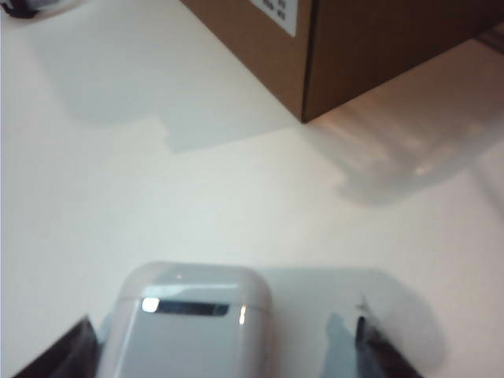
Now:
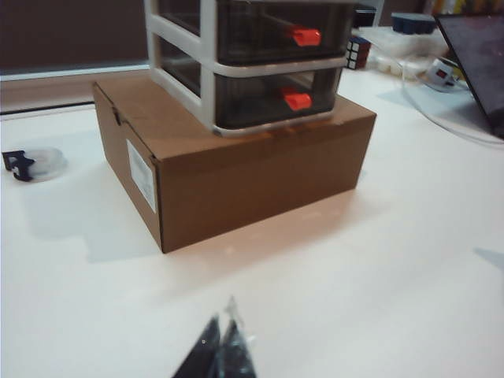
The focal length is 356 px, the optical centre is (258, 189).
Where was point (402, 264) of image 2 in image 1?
out of view
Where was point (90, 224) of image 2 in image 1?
[155, 81]
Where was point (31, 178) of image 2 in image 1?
[34, 12]
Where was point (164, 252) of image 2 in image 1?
[304, 120]
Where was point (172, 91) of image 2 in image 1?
out of view
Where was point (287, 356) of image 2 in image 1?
out of view
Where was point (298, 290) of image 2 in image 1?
out of view
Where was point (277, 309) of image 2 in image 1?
out of view
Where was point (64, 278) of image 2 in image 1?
[139, 184]
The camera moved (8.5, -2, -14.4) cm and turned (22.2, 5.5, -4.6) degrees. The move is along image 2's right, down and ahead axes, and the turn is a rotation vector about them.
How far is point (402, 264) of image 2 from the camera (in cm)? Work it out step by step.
Match in image 1: out of view, so can't triangulate
Depth ≈ 32.1 cm
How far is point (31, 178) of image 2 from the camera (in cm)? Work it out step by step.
Match in image 1: (34, 12)
Lens distortion: small
With the camera's turn undone = (34, 12) rotated by (-22.2, -5.5, 4.6) degrees = (22, 140)
Disparity in y = 140 − 178 = -38 px
Pixels from centre = 140 − 189 = -49 px
Depth = (focal length × move down − pixels from centre × move ahead) ÷ disparity = (356 × (-2) − (-49) × (-14.4)) ÷ (-38) = (-712 − 705.6) ÷ (-38) = -1417.6 ÷ (-38) = 37.3 cm
